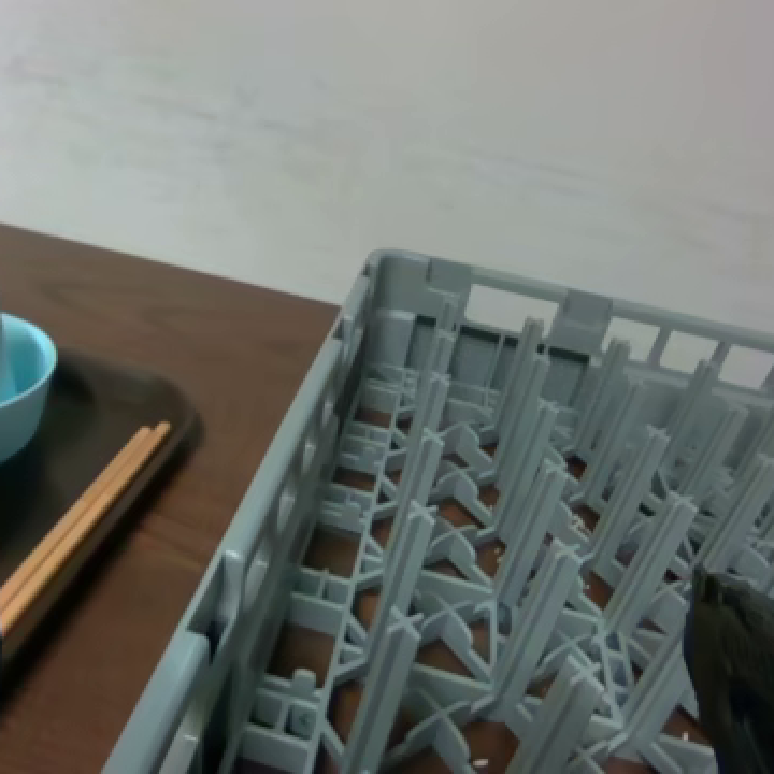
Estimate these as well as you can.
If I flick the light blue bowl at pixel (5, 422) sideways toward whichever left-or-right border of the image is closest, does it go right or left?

Left

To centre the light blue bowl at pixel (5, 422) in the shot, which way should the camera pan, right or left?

Left

